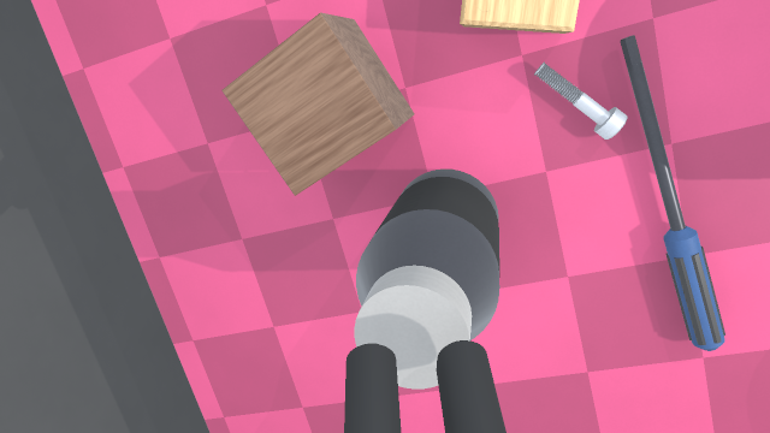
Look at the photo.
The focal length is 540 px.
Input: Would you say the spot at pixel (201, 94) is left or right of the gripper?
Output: left
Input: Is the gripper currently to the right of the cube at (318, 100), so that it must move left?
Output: yep
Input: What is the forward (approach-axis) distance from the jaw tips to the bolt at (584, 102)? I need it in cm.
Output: 10.2 centimeters
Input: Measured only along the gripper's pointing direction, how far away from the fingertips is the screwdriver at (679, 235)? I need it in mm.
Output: 77 millimeters
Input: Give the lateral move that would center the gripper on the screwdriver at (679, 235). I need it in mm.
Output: right by 109 millimeters
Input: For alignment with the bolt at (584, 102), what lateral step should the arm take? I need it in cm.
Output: right by 7.1 centimeters
